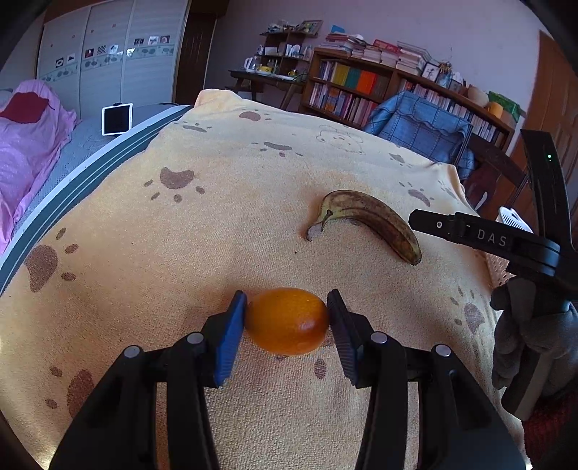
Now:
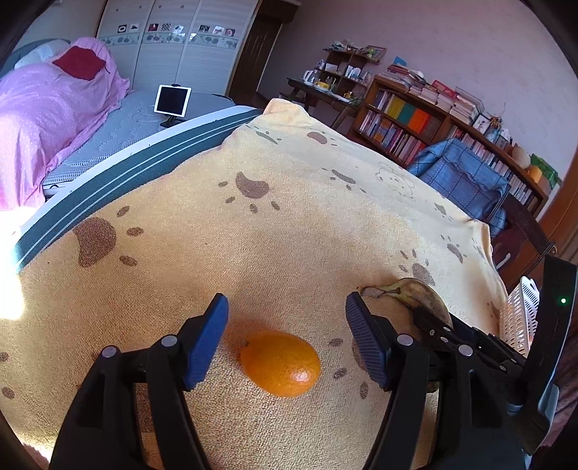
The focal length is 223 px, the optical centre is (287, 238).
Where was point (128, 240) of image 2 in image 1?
[66, 258]
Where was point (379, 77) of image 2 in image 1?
[319, 48]
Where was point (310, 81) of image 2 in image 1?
[251, 68]
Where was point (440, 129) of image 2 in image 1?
[389, 86]
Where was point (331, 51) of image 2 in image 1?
[267, 34]
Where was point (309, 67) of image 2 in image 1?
[249, 55]
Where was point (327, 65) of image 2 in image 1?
[266, 49]
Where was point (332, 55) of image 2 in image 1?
[270, 38]
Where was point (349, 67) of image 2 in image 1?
[288, 46]
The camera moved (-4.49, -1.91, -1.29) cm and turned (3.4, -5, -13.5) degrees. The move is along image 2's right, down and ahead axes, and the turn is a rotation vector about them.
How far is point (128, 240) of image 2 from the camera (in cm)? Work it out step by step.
Match in image 1: (66, 258)
Lens distortion: too large to triangulate
Estimated depth ≈ 13.8 cm
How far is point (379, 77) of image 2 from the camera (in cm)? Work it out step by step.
Match in image 1: (319, 48)
Lens distortion: too large to triangulate
Estimated depth ≈ 138.5 cm
